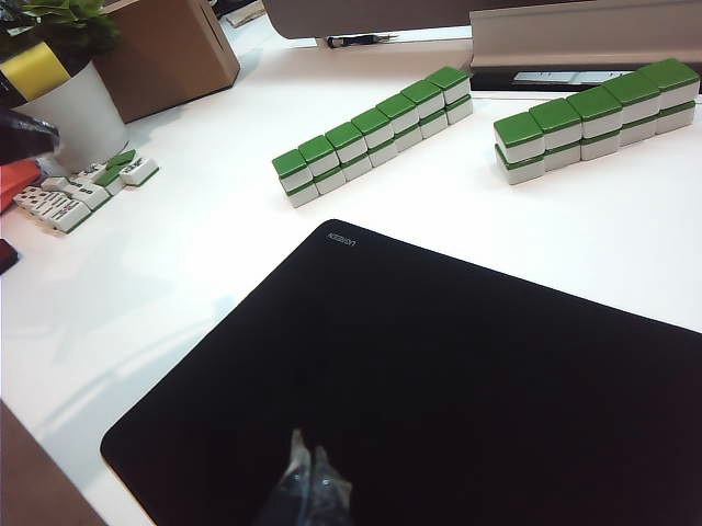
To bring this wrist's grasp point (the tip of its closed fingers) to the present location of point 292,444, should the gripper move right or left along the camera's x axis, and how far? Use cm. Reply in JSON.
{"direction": "left", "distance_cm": 3.5}

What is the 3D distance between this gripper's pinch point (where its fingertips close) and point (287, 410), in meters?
0.275

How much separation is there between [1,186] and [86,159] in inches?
5.31

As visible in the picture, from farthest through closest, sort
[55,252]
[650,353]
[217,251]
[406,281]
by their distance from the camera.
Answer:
1. [55,252]
2. [217,251]
3. [406,281]
4. [650,353]

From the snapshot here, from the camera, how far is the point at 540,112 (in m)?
0.448

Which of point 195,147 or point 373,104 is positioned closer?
point 373,104

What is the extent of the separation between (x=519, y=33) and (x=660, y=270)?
0.395m

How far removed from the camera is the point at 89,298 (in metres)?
0.553

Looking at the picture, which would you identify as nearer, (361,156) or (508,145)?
(508,145)

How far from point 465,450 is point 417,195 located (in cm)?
26.6

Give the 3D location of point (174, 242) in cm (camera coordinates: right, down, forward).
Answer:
(-21.2, -2.2, 58.0)

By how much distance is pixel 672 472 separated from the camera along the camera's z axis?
0.255 metres

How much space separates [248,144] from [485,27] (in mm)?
349

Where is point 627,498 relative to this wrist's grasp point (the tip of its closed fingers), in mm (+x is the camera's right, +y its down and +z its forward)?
(146, 83, 157)

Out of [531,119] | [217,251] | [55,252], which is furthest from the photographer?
[55,252]

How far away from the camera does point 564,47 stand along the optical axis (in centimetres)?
59.5

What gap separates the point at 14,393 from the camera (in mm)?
479

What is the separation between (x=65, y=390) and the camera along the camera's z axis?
0.458m

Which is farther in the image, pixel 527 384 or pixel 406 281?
pixel 406 281

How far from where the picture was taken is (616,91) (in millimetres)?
431

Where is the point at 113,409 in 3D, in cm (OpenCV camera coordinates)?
(-20.5, 12.4, 42.1)

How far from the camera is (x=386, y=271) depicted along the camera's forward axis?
42.7 cm

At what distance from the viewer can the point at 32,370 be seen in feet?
1.626

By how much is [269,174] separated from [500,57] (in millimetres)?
332

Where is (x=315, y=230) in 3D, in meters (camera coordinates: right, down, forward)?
(-0.042, -0.031, 0.503)

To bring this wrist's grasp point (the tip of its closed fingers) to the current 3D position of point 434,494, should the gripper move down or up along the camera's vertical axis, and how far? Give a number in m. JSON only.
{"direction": "down", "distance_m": 0.096}

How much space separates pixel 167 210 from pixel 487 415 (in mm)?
492
